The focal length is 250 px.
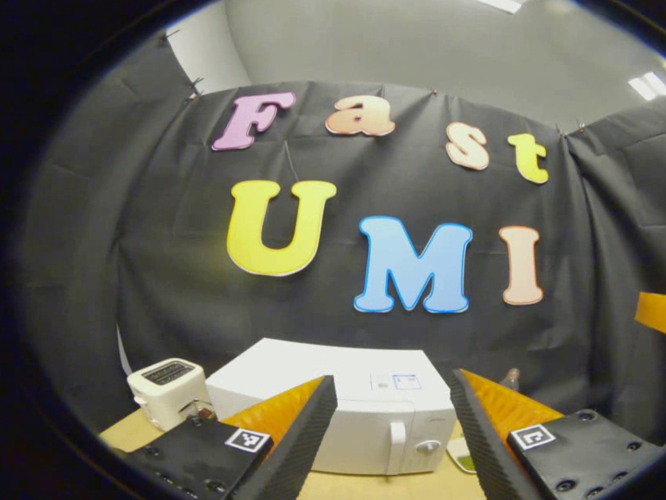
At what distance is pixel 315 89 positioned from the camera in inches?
34.05

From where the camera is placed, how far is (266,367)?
424 millimetres

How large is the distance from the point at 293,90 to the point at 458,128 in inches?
28.28

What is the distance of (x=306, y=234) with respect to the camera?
2.375 feet

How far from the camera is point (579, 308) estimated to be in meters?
0.534

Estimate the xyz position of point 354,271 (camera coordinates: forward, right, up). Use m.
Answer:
(0.700, 0.061, -0.069)

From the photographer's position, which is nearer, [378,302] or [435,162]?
[378,302]

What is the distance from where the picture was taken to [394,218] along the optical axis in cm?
72.8

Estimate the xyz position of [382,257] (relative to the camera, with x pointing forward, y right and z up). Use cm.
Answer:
(70.0, 13.9, -2.4)

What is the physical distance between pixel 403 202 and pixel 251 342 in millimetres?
661

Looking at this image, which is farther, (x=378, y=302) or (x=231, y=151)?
(x=231, y=151)

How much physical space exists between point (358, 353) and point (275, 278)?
33.0cm

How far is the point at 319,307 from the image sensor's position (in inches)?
26.87

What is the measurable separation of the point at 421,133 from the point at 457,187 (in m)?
0.274

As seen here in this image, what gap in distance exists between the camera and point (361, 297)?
2.235 feet

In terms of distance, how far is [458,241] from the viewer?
0.695 m

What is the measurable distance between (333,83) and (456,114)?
0.549m

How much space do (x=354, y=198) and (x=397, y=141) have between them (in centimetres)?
30.0

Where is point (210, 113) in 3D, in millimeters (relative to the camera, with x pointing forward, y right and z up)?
(866, -598, 685)

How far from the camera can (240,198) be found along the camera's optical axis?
29.98 inches
